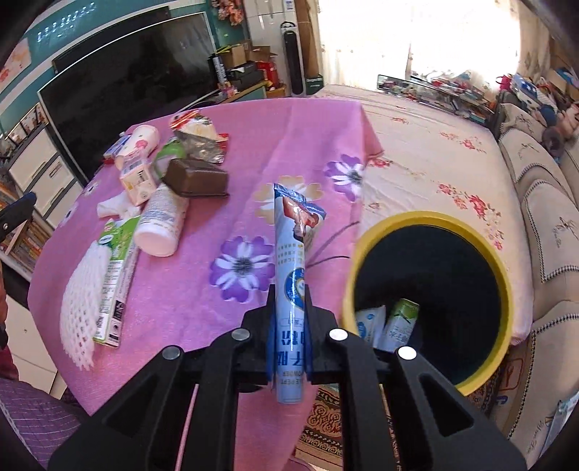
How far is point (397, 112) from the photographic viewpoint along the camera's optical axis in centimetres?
143.2

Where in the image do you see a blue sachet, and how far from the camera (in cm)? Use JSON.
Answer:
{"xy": [290, 246], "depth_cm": 11.1}

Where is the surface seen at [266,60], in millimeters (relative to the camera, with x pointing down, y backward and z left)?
(-1779, -1720, 208)

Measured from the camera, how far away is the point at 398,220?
0.832ft

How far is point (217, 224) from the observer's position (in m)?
0.23

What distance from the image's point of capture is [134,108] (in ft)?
3.77

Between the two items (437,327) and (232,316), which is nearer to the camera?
(232,316)

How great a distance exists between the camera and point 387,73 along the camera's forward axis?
182.0cm

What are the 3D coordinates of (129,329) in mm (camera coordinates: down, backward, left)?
(92, -166, 158)

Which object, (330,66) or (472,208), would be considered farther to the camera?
(330,66)

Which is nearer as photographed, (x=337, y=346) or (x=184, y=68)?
(x=337, y=346)

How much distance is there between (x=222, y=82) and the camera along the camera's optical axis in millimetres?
1565

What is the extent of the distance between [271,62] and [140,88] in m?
1.33

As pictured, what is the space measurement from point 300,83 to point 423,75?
1.43 m

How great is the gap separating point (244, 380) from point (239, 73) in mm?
2145

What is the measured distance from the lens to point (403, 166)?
1.02m

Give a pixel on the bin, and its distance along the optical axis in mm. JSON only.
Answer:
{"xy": [427, 220], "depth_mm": 251}

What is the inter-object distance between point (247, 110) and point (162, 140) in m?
0.20

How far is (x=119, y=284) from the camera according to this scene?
178mm
